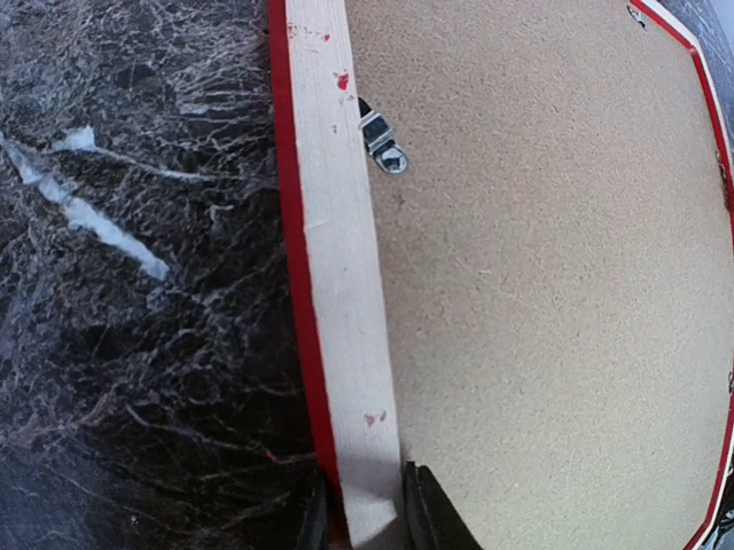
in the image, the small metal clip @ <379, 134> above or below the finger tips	Above.
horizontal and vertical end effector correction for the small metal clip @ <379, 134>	Right: 3 mm and up: 81 mm.
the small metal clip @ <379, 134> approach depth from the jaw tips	41 mm.
